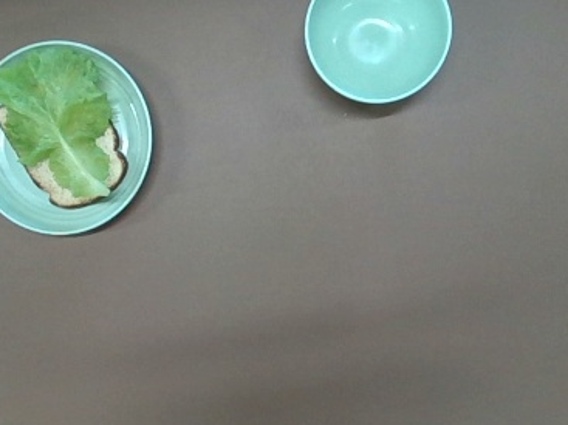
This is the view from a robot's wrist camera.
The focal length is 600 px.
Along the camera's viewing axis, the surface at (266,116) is 63 centimeters out.
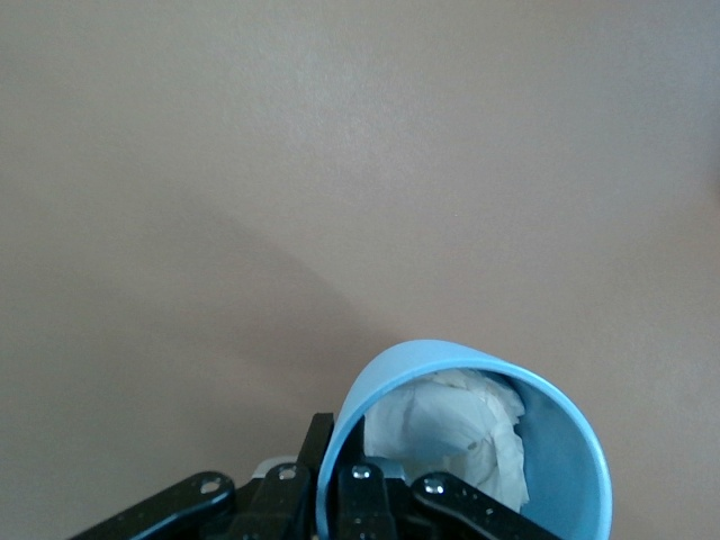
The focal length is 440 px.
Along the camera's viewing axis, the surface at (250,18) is 26 centimeters out.
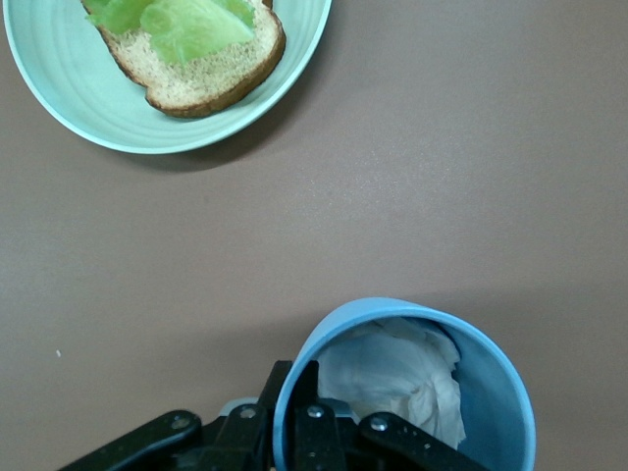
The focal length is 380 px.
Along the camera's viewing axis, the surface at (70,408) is 24 centimeters out.
